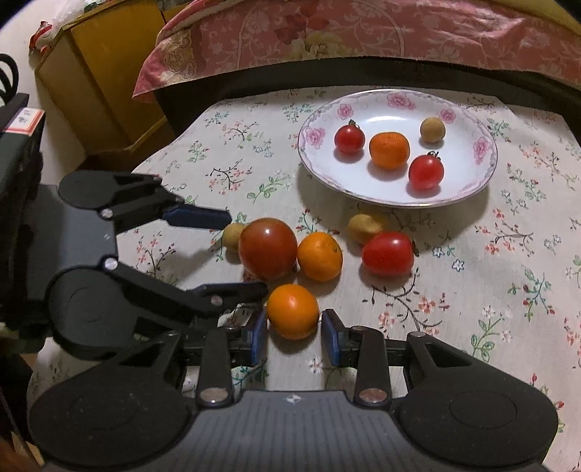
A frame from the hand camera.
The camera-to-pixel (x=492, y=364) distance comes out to 12.1 centimeters.
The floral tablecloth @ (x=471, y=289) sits 15.0 centimeters from the camera.
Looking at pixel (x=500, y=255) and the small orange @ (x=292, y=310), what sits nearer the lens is the small orange @ (x=292, y=310).
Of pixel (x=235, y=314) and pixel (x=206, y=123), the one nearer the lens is pixel (x=235, y=314).
